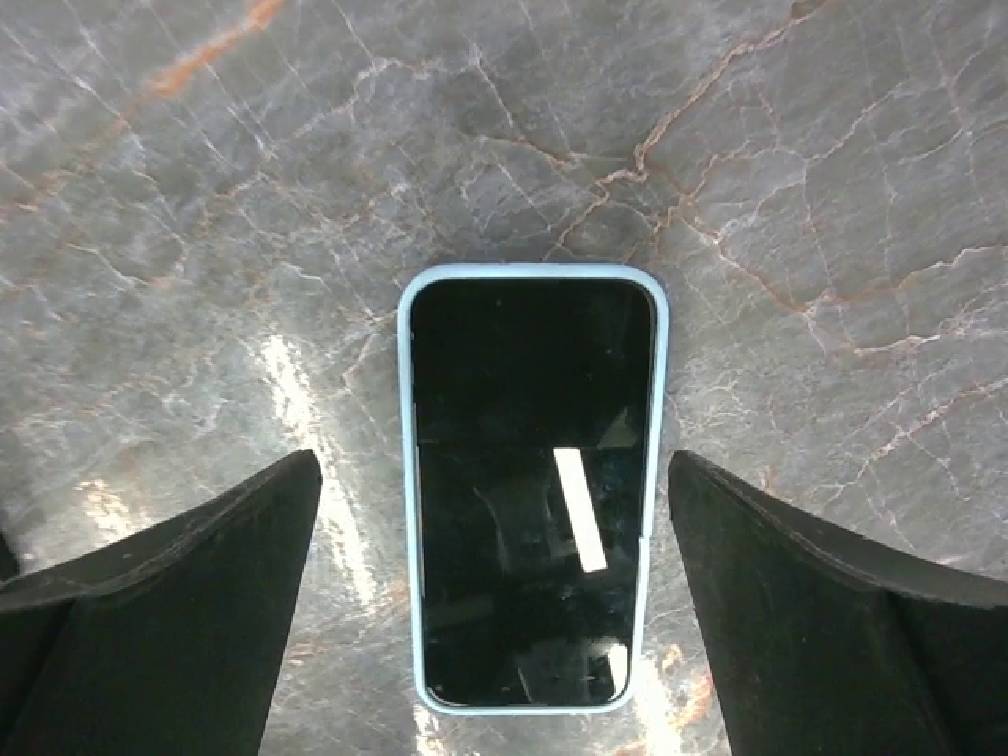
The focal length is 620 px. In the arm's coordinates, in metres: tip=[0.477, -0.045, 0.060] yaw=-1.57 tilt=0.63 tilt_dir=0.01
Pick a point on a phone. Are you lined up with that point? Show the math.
Phone: at (534, 490)
Spot straight below the gripper: (494, 426)
Error right in the picture ≈ 0.012 m
Error up in the picture ≈ -0.020 m
Picture right, in the arm's axes = (cos(yaw), sin(yaw)) = (cos(-1.57), sin(-1.57)) = (0.001, -1.000)
Picture up, in the arm's axes = (-sin(yaw), cos(yaw)) = (1.000, 0.001)
Move = error right × picture right + error up × picture up = 0.012 × (0.001, -1.000) + (-0.020) × (1.000, 0.001) = (-0.020, -0.012) m
Goal = tip + move = (0.477, -0.045) + (-0.020, -0.012) = (0.457, -0.057) m
Distance to move = √((-0.020)² + (-0.012)²) = 0.023 m
Lined up (within 0.02 m)? 0.023 ≥ 0.02, so no
